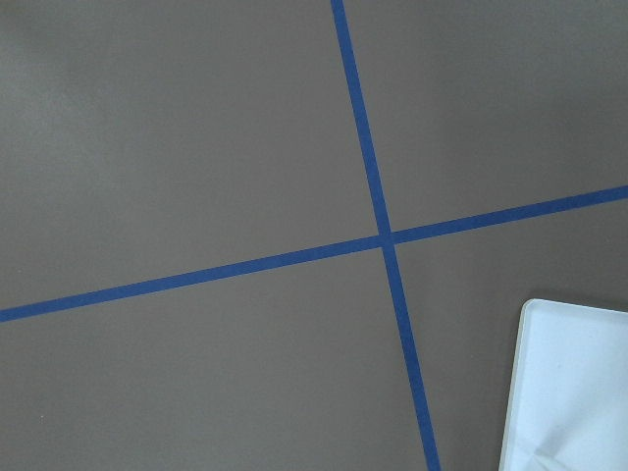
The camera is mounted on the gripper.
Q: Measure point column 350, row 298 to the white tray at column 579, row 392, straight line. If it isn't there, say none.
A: Straight-line distance, point column 350, row 298 to the white tray at column 579, row 392: 7.4 inches.
